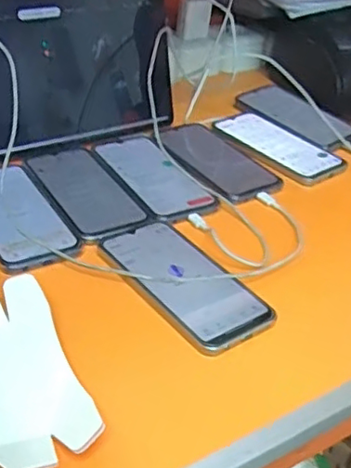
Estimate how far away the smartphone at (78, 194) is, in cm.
63.7
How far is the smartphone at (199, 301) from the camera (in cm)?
52.9
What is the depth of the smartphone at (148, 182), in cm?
66.5
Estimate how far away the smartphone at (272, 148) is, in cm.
74.0
